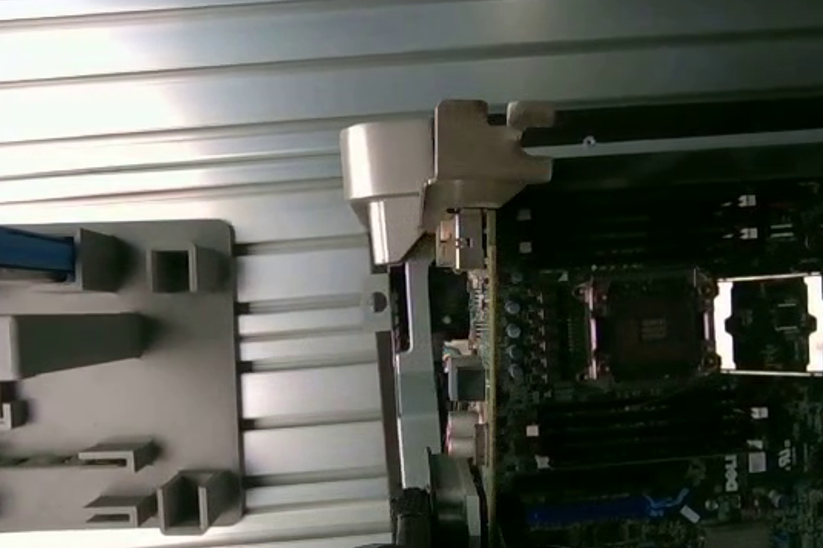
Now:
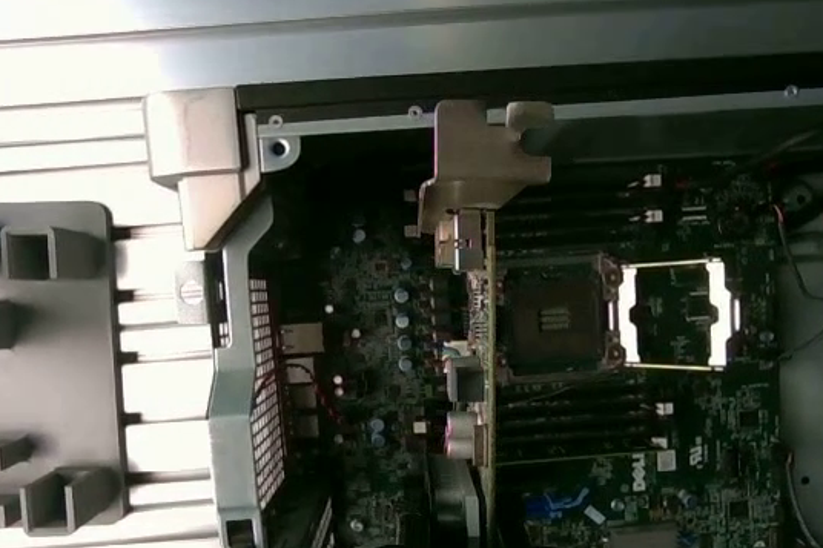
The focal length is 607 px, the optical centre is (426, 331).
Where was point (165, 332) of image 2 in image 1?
[284, 342]
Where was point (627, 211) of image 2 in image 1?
[720, 229]
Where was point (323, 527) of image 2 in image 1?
hidden
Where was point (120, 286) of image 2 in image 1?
[240, 299]
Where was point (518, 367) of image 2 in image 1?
[619, 374]
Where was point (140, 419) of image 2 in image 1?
[258, 425]
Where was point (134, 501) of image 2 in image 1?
[250, 503]
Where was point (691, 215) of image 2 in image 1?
[779, 232]
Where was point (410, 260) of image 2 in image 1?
[521, 274]
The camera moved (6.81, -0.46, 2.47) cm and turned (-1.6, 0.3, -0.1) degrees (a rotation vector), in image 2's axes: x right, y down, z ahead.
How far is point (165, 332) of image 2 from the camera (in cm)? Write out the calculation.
Match in image 1: (284, 342)
Lens distortion: small
With the camera's turn undone = (284, 342) rotated by (1.6, -0.3, 0.1) degrees = (281, 325)
Shift in x = 281 − 165 = 116 px
Pixels from centre = 281 − 426 = -145 px
Depth = (focal length × move right − pixels from centre × move ahead) / shift = (607 × 6.81 − (-145) × 2.47) / 116 = (4133.67 − (-358.15)) / 116 = 4491.82 / 116 = 38.7 cm
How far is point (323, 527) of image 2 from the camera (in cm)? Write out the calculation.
Match in image 1: hidden, so can't triangulate
Estimated depth ≈ 33.0 cm
